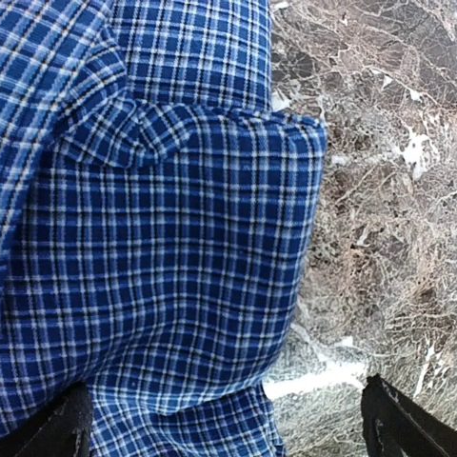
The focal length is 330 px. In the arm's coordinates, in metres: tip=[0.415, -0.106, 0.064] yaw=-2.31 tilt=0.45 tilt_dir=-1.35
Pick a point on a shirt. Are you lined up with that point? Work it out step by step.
Shirt: at (114, 238)
Where the gripper would land: (220, 389)
Offset right in the image ~ -0.030 m
Offset up in the image ~ 0.052 m
Image right, in the arm's axes = (cos(yaw), sin(yaw)) = (cos(-2.31), sin(-2.31)) = (-0.674, -0.739)
Image up, in the arm's axes = (-sin(yaw), cos(yaw)) = (0.739, -0.674)
Move = offset right * image right + offset up * image up = -0.030 * (-0.674, -0.739) + 0.052 * (0.739, -0.674) = (0.059, -0.013) m
New position = tip + move = (0.415, -0.106) + (0.059, -0.013) = (0.474, -0.119) m
Distance to move = sqrt(0.059**2 + (-0.013)**2) = 0.060 m
Lined up (within 0.02 m)? 0.060 >= 0.02, so no
